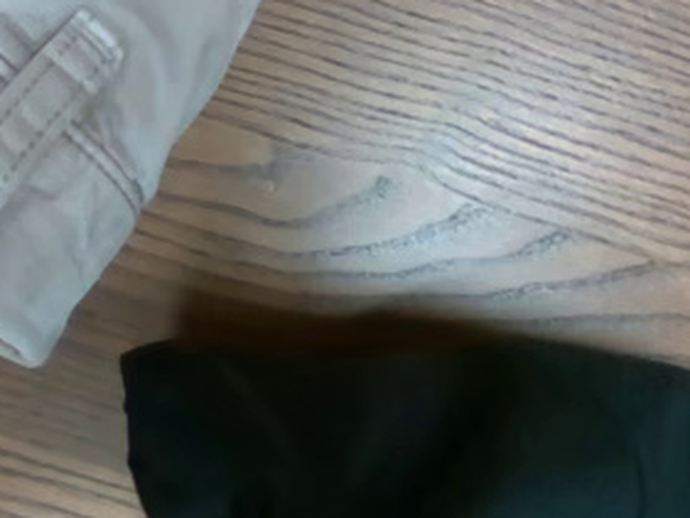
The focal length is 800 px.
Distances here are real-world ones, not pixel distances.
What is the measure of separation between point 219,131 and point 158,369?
80 millimetres

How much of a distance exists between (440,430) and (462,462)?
0.013 m

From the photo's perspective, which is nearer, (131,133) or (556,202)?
(131,133)

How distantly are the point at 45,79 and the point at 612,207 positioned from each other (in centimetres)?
19.8

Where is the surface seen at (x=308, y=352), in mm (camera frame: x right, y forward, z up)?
(-13, 268, -32)

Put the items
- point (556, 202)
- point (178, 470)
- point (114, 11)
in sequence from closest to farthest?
point (114, 11) < point (178, 470) < point (556, 202)

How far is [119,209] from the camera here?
0.152m

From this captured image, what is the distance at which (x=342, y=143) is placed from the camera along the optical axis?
0.860 feet

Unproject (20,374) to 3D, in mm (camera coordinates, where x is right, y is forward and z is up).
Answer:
(-109, 258, -39)

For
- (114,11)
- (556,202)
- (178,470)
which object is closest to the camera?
(114,11)

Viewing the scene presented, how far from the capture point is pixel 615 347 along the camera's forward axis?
0.918 ft

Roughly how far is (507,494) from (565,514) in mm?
23

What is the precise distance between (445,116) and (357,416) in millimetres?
101

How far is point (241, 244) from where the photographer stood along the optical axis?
0.262 m

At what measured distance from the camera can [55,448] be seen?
26.2 centimetres

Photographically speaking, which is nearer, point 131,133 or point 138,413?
point 131,133

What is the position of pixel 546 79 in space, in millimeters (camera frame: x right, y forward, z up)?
(64, 268, 57)

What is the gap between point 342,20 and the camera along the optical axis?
0.847 ft

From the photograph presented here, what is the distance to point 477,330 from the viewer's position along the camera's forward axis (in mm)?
274

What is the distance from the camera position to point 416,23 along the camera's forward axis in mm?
261

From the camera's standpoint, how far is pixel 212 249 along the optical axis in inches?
10.27

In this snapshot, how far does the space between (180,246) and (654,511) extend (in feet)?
0.602

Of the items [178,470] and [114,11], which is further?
[178,470]
